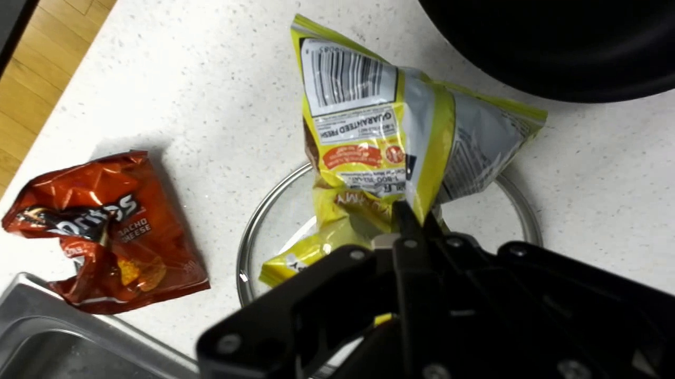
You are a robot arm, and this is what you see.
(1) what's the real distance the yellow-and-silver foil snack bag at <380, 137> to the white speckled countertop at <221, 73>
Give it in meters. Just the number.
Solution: 0.180
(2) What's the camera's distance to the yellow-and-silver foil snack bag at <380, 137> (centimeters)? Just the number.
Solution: 15.9
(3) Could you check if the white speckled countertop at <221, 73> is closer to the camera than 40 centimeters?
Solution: yes
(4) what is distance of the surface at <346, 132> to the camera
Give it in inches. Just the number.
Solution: 6.4
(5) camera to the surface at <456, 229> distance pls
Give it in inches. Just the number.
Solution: 13.6
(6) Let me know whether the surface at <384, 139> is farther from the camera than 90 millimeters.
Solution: yes
